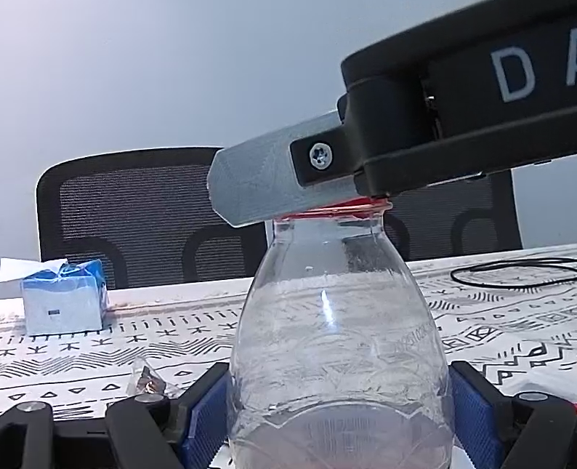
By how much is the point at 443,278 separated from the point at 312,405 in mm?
773

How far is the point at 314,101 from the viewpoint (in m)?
1.773

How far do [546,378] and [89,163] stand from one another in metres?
0.895

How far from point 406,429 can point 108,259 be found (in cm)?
97.8

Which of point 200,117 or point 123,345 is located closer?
point 123,345

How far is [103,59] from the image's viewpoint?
1601 mm

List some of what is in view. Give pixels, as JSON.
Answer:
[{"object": "clear bottle", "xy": [339, 372]}]

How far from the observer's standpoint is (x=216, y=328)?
0.643 metres

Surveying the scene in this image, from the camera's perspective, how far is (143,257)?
103.4cm

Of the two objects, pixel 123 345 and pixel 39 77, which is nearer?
pixel 123 345

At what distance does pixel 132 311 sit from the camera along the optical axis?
737 mm

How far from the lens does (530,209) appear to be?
1.958 m

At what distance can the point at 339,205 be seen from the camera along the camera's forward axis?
0.125 metres

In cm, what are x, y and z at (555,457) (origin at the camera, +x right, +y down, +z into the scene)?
(4.1, 3.5, 7.2)

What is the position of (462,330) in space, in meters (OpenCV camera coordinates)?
(0.187, 0.104, 0.556)

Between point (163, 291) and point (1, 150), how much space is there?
3.369 ft

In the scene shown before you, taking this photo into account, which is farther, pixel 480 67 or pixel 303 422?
pixel 303 422

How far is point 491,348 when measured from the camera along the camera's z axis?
0.490 metres
